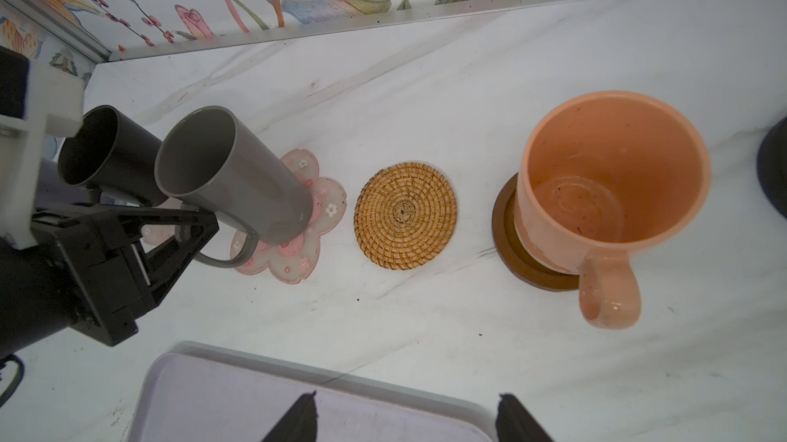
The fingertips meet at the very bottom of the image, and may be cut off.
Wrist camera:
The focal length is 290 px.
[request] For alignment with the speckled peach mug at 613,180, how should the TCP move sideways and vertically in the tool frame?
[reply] 15.5 centimeters right, 3.3 centimeters up
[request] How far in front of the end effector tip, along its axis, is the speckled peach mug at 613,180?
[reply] 15.8 centimeters
